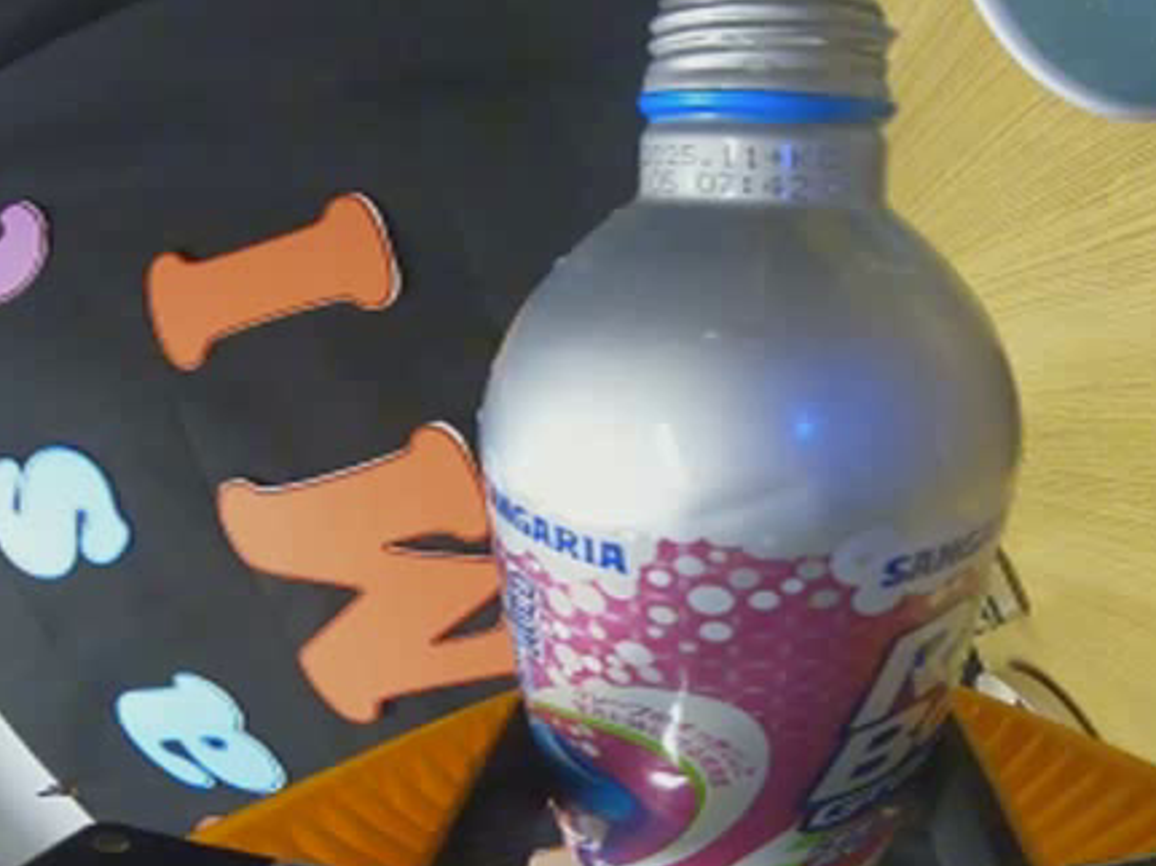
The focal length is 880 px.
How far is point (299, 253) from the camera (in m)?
0.653
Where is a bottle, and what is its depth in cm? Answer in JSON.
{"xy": [744, 422], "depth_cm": 8.3}
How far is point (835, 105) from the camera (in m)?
0.089
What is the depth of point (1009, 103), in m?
0.256
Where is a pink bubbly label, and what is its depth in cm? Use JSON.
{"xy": [733, 671], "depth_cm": 9.2}
